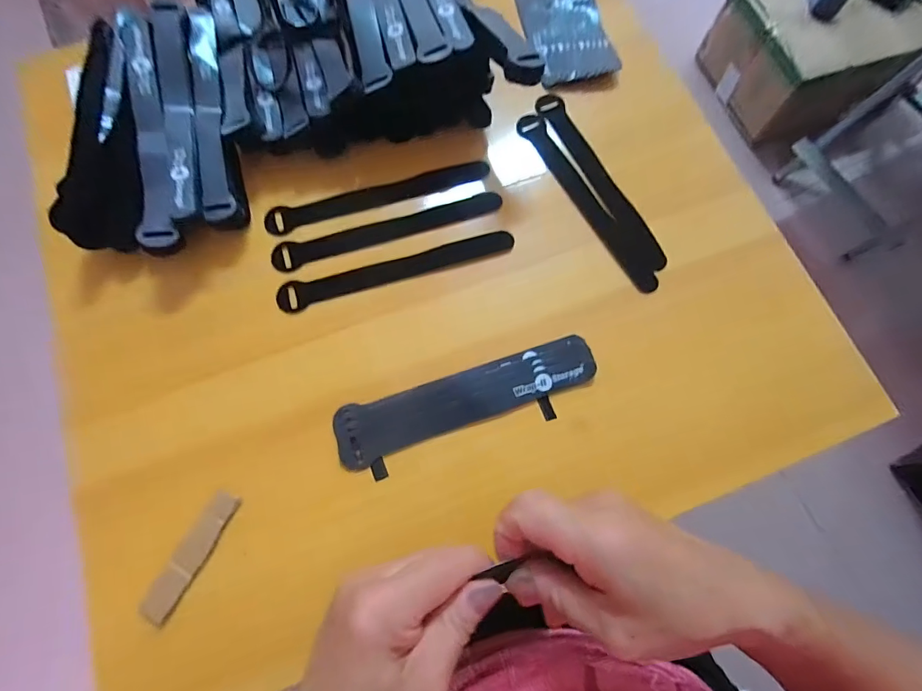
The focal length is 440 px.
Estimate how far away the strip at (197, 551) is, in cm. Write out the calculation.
Opposite edges: (232, 495), (146, 621)
True size ~ 10.4 cm
Size in pixels = sqrt((232 - 146)**2 + (621 - 495)**2) = 153 px
Distance = focal length * true size / size in pixels = 440 * 10.4 / 153 = 29.9 cm
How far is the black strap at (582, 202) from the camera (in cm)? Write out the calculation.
Opposite edges: (523, 116), (655, 290)
True size ~ 19.3 cm
Size in pixels = sqrt((655 - 523)**2 + (290 - 116)**2) = 218 px
Distance = focal length * true size / size in pixels = 440 * 19.3 / 218 = 39.0 cm
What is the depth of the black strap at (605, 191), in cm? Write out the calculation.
Opposite edges: (542, 97), (666, 265)
True size ~ 18.7 cm
Size in pixels = sqrt((666 - 542)**2 + (265 - 97)**2) = 209 px
Distance = focal length * true size / size in pixels = 440 * 18.7 / 209 = 39.4 cm
